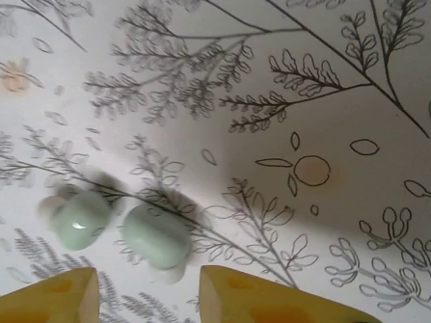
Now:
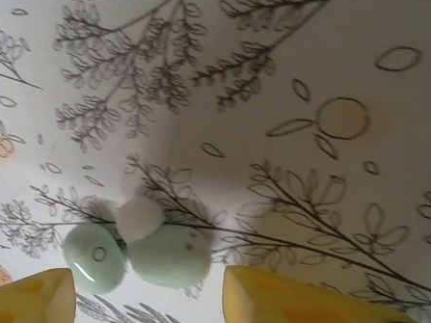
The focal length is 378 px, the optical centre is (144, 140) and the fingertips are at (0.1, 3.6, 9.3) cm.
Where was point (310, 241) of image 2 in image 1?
[248, 247]
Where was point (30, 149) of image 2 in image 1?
[43, 95]
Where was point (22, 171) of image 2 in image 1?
[24, 109]
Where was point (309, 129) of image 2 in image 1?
[287, 169]
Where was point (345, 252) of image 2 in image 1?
[268, 262]
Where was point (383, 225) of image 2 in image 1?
[303, 250]
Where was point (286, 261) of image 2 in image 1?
[223, 256]
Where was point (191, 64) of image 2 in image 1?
[226, 89]
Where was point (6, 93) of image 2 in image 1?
[46, 38]
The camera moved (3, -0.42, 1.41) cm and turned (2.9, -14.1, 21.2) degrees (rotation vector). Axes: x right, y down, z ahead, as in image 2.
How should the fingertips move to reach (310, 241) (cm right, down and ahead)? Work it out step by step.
Match in image 1: (248, 247)
Lens distortion: small
Without the rotation = (248, 247) rotated by (-2.9, 14.1, -21.2) degrees = (400, 212)
Parallax in x = 400 - 310 = 90 px
Pixels from centre = 400 - 144 = 256 px
Depth = (focal length * move right - pixels from centre * move ahead) / parallax = (378 * 3 - 256 * 1.41) / 90 = (1134 - 360.96) / 90 = 773.04 / 90 = 8.6 cm
Right of the camera = (x - centre x) * depth / focal length = (310 - 144) * 8.6 / 378 = 3.8 cm
Down from the camera = (y - centre y) * depth / focal length = (241 - 140) * 8.6 / 378 = 2.3 cm
Offset = (right, down, depth) - fingertips = (3.8, 2.3, 8.6) - (0.1, 3.6, 9.3) = (3.7, -1.3, -0.7) cm
Would the fingertips close on that exact spot? maybe
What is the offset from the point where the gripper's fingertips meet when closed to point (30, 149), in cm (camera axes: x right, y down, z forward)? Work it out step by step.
Match in image 1: (43, 95)
Lens distortion: small
Without the rotation = (43, 95) rotated by (-2.9, 14.1, -21.2) degrees = (131, 137)
Parallax in x = 131 - 30 = 101 px
Pixels from centre = 131 - 144 = -13 px
Depth = (focal length * move right - pixels from centre * move ahead) / parallax = (378 * 3 - (-13) * 1.41) / 101 = (1134 - (-18.33)) / 101 = 1152.33 / 101 = 11.4 cm
Right of the camera = (x - centre x) * depth / focal length = (30 - 144) * 11.4 / 378 = -3.4 cm
Down from the camera = (y - centre y) * depth / focal length = (149 - 140) * 11.4 / 378 = 0.3 cm
Offset = (right, down, depth) - fingertips = (-3.4, 0.3, 11.4) - (0.1, 3.6, 9.3) = (-3.5, -3.3, 2.1) cm
Would the fingertips close on that exact spot? no
